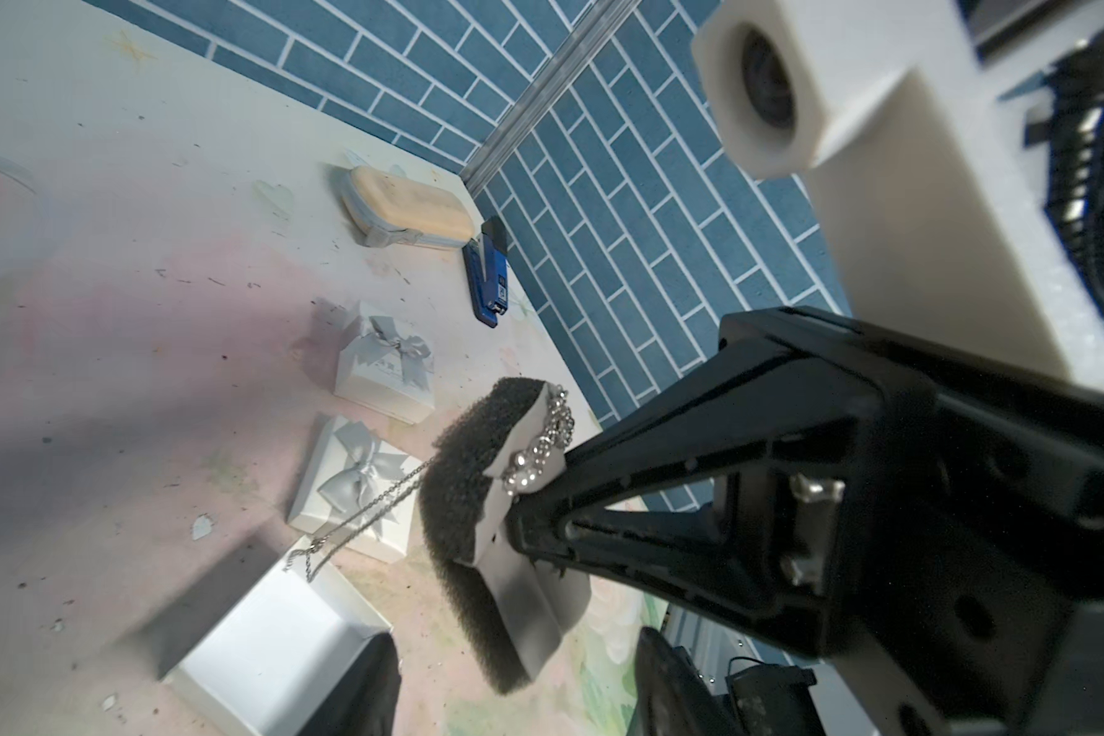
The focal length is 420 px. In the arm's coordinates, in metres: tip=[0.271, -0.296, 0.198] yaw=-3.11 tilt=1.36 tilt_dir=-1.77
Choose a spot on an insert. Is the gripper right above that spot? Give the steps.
Insert: at (468, 490)
Spot straight below the gripper: (495, 642)
Gap right in the image ≈ -0.026 m
Gap up in the image ≈ 0.018 m
Image right, in the arm's axes = (cos(yaw), sin(yaw)) = (cos(-3.11), sin(-3.11)) = (-1.000, -0.032)
Image up, in the arm's axes = (-sin(yaw), cos(yaw)) = (0.032, -1.000)
Move = gap right · image right + gap up · image up = -0.026 · (-1.000, -0.032) + 0.018 · (0.032, -1.000) = (0.027, -0.017) m
New position = tip + move = (0.271, -0.296) + (0.027, -0.017) = (0.298, -0.313) m
Distance to move = √(0.027² + (-0.017)²) = 0.032 m
Lined up (within 0.02 m)? 0.032 ≥ 0.02, so no
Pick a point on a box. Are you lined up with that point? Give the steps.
Box: at (269, 648)
Spot straight below the gripper: (495, 642)
Gap right in the image ≈ 0.008 m (measured parallel to the ground, though from here the point appears left of the landing spot)
Gap up in the image ≈ 0.036 m
Image right, in the arm's axes = (cos(yaw), sin(yaw)) = (cos(-3.11), sin(-3.11)) = (-1.000, -0.032)
Image up, in the arm's axes = (-sin(yaw), cos(yaw)) = (0.032, -1.000)
Move = gap right · image right + gap up · image up = 0.008 · (-1.000, -0.032) + 0.036 · (0.032, -1.000) = (-0.007, -0.036) m
New position = tip + move = (0.271, -0.296) + (-0.007, -0.036) = (0.264, -0.332) m
Distance to move = √((-0.007)² + (-0.036)²) = 0.037 m
Lined up (within 0.02 m)? 0.037 ≥ 0.02, so no
